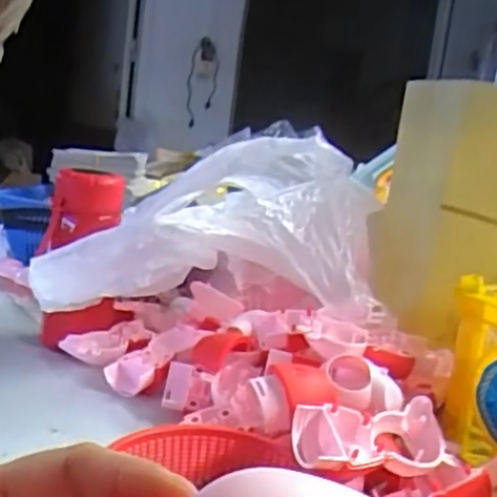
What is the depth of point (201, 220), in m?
0.57
